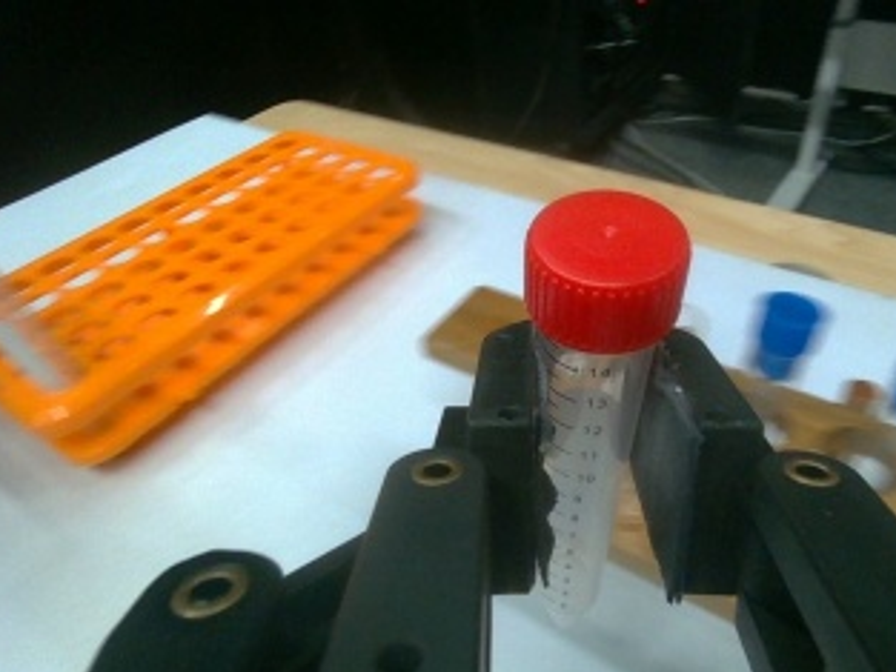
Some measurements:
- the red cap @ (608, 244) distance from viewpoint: 7 centimeters
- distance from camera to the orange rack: 30 centimeters
